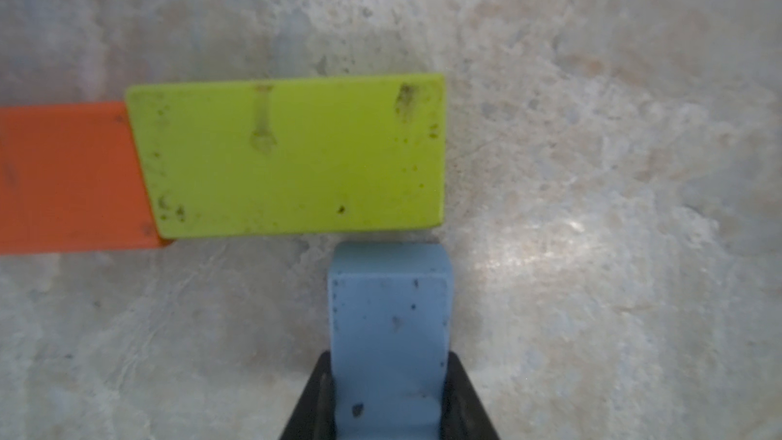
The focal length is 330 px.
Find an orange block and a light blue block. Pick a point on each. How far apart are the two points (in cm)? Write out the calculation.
Orange block: pixel (36, 172), depth ≈ 6.6 cm
Light blue block: pixel (391, 283), depth ≈ 7.3 cm
Difference in the image plane ≈ 7.6 cm
Depth difference = 7.3 − 6.6 = 0.7 cm
Total distance = √(difference in the image plane² + depth difference²) = √(7.6² + 0.7²) = 7.6 cm
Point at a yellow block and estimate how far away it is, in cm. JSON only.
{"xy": [319, 154], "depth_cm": 6.5}
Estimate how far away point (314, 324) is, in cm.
9.4
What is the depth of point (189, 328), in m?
0.10
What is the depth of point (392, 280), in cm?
7.3
